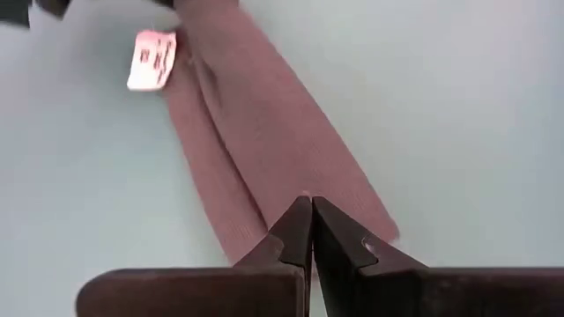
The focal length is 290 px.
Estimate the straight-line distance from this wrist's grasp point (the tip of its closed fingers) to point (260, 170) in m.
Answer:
0.093

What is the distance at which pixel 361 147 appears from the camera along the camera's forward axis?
208 millimetres

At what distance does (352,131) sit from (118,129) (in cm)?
17.2

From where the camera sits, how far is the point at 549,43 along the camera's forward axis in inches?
9.66

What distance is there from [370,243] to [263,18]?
22.9 cm

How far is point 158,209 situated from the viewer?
192mm

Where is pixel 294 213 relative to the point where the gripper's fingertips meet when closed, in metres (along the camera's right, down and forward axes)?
(-0.007, -0.003, -0.021)

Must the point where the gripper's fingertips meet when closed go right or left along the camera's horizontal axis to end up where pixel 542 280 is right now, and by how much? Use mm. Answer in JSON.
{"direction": "right", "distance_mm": 22}

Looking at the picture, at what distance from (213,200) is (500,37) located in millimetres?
277

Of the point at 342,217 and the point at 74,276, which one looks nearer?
the point at 342,217

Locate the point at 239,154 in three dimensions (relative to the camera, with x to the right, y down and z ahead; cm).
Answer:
(-3.2, -0.5, 20.2)

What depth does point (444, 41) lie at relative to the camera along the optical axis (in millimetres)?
242

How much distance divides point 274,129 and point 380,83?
0.312ft

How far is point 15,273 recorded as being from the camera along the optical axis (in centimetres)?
17.5

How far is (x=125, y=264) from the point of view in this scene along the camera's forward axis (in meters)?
0.179

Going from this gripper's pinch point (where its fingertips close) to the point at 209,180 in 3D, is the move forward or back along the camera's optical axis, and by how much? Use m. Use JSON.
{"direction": "forward", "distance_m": 0.090}

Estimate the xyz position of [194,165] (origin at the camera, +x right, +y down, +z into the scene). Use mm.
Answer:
(-64, 3, 203)

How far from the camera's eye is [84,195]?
191 millimetres

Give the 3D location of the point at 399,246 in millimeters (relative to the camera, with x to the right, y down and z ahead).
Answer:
(76, 57, 187)

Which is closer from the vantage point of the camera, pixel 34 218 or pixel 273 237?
pixel 273 237

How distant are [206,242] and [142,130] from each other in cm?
9.5

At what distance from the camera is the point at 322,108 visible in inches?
8.56

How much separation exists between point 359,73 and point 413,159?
0.080 meters

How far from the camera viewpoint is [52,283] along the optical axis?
0.174 metres

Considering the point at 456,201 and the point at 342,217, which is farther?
the point at 456,201
